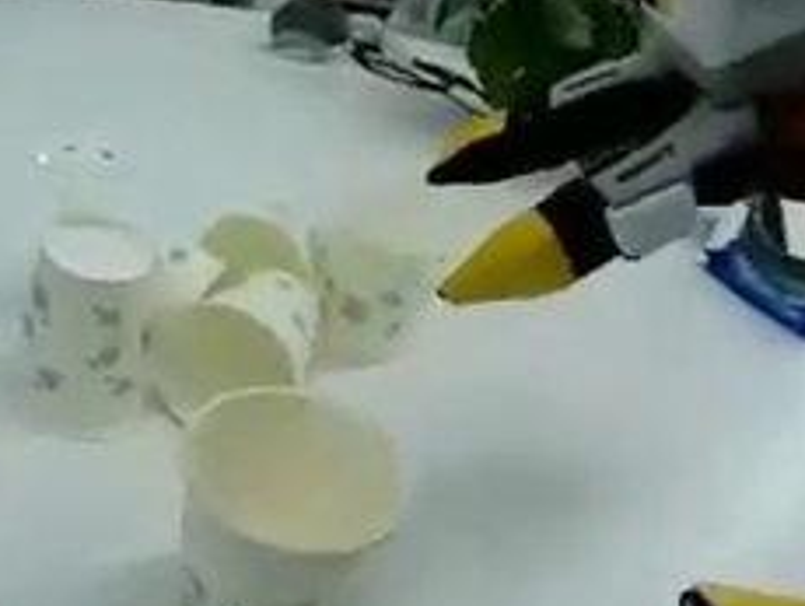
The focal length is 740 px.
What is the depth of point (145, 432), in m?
0.35
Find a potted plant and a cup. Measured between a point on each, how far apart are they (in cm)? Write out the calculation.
Potted plant: at (551, 15), depth ≈ 77.8 cm
Cup: at (292, 474), depth ≈ 25.0 cm
Difference across the image ≈ 44.3 cm
Depth difference = 77.8 - 25.0 = 52.8 cm
Distance = √(difference across the image² + depth difference²) = √(44.3² + 52.8²) = 68.9 cm
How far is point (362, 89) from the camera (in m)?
1.02
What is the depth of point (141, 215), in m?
0.53
